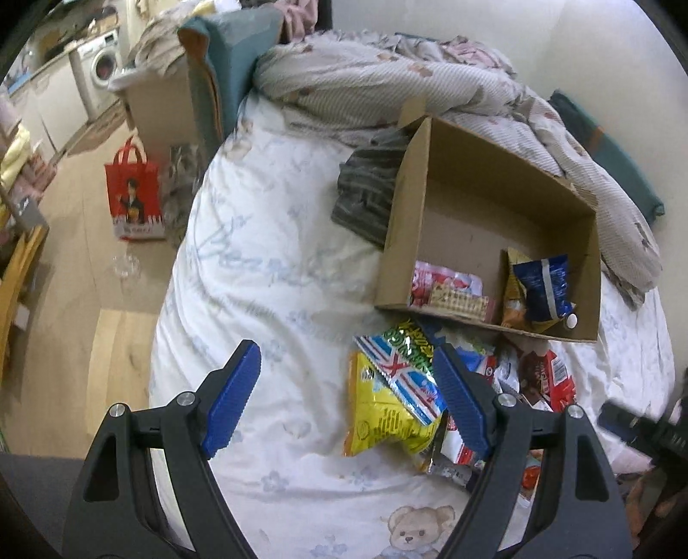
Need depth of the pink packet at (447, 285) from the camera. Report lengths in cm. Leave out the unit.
29.0
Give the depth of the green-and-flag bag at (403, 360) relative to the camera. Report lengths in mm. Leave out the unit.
206
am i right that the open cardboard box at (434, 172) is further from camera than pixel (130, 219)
no
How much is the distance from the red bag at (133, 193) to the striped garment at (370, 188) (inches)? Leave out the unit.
30.6
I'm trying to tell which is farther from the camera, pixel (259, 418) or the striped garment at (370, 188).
striped garment at (370, 188)
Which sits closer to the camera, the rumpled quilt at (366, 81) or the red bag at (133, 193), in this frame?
rumpled quilt
